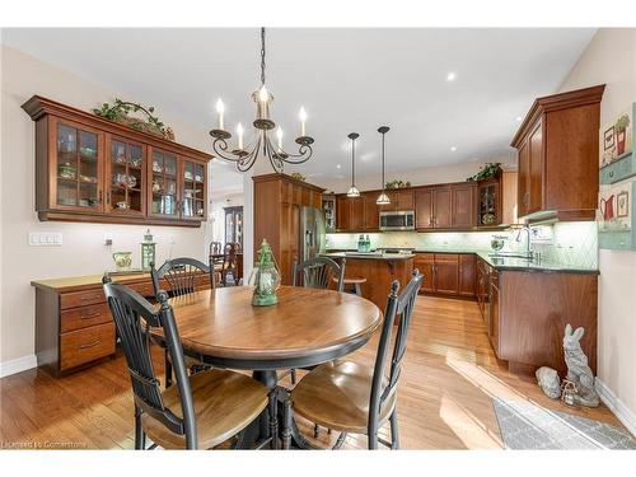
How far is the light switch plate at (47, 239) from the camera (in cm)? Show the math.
Endpoints: (28, 239), (62, 239)
True size ≈ 31.6 cm
Apparent size = 62 − 28 = 34 px
Focal length ≈ 270 px
Depth = focal length × true size ÷ apparent size = 270 × 31.6 ÷ 34 = 250.9 cm
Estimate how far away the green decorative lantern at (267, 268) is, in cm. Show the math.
Endpoints: (265, 239), (258, 306)
True size ≈ 39.2 cm
Apparent size = √((265 − 258)² + (306 − 239)²) = 67 px
Depth = focal length × true size ÷ apparent size = 270 × 39.2 ÷ 67 = 158.0 cm
